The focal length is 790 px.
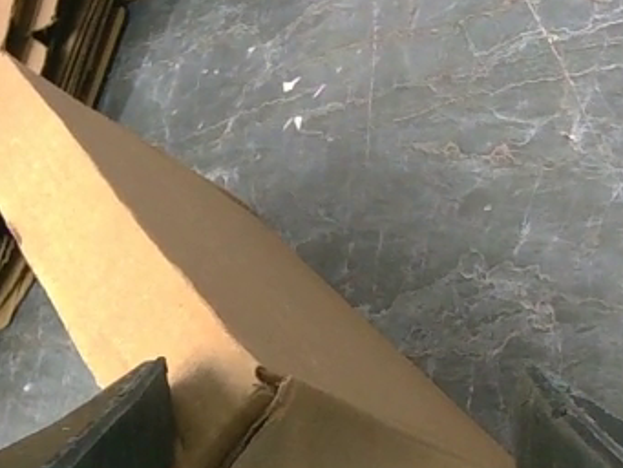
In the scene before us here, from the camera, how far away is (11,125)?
0.252 m

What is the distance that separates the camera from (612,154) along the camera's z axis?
0.260 metres

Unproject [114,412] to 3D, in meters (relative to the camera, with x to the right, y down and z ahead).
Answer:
(-0.029, 0.026, 0.115)

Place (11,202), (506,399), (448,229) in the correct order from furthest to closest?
(448,229) > (506,399) > (11,202)

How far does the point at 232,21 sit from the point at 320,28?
76 mm

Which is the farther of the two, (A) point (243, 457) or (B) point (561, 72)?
(B) point (561, 72)

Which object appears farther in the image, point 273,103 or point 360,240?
point 273,103

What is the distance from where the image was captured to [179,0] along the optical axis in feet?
1.627

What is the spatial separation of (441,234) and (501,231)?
0.025 meters

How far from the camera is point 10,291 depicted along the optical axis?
483mm

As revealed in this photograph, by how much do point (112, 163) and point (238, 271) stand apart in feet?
0.165

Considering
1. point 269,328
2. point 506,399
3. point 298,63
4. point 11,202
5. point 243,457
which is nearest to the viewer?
point 243,457

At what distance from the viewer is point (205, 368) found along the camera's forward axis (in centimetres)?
15.0

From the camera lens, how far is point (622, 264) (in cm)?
24.3

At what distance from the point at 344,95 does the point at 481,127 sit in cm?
8.1

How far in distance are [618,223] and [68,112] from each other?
17.8 cm

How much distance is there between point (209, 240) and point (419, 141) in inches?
5.01

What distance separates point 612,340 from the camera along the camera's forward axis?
236 millimetres

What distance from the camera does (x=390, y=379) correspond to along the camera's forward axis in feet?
0.706

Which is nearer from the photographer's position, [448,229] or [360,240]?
[448,229]

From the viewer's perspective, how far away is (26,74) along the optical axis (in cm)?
27.0

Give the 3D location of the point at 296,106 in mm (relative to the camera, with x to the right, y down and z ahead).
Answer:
(-6, -60, 382)

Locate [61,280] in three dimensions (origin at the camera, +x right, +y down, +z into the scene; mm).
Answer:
(-61, 12, 195)
